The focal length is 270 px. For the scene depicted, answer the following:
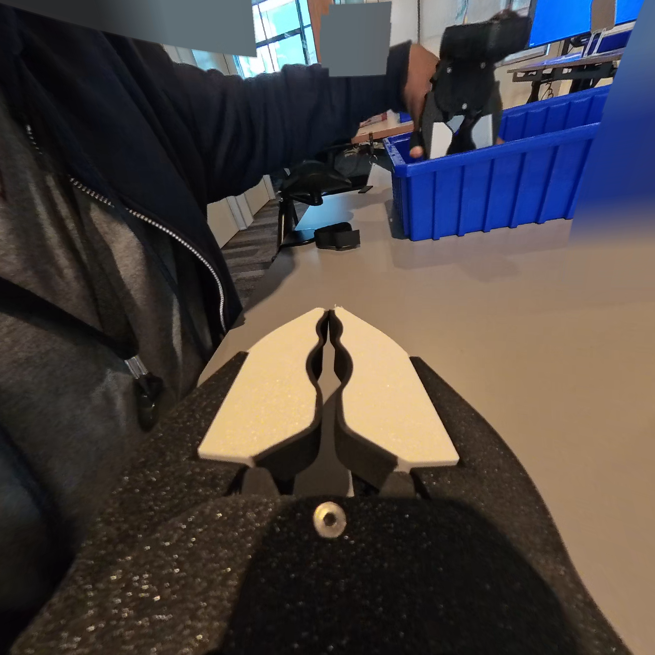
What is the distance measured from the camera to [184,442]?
0.218 feet

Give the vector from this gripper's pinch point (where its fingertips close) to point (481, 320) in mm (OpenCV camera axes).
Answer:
(137, 2, 101)

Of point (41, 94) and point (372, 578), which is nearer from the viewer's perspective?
point (372, 578)

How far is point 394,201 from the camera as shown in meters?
0.510

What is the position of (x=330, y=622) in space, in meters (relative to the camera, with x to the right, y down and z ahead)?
(0.000, 0.042, 0.039)

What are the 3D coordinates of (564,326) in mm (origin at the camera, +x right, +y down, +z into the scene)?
(192, -1, 222)

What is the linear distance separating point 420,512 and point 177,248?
310mm

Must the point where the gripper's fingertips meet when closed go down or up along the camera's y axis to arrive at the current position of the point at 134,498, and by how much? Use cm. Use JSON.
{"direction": "down", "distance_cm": 4.3}

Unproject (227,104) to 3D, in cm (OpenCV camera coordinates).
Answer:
(-12.7, -28.3, 34.9)

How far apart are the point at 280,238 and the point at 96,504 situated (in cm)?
46.3

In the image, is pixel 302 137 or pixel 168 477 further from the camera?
pixel 302 137

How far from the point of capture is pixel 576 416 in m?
0.167

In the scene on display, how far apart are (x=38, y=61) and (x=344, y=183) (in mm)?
366

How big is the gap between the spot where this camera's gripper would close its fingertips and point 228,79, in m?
0.396

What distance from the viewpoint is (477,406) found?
0.185 m

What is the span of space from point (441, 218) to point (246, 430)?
38.3 centimetres

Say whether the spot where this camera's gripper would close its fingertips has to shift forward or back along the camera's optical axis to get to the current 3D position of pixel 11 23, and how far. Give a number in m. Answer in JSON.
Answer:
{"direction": "forward", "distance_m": 0.036}

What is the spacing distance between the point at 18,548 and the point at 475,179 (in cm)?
48.8

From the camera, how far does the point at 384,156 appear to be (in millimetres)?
1709

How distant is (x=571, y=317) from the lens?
0.227m

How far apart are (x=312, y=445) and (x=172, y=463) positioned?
1.30 inches

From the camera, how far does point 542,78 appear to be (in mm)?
3152

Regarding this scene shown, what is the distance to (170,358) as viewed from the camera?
25.0 cm

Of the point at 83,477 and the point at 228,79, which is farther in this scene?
the point at 228,79

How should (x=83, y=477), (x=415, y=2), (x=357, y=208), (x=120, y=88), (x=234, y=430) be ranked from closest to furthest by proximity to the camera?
(x=234, y=430), (x=83, y=477), (x=120, y=88), (x=357, y=208), (x=415, y=2)

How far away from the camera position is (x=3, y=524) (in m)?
0.144

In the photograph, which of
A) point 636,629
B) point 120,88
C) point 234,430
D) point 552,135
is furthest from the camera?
point 552,135
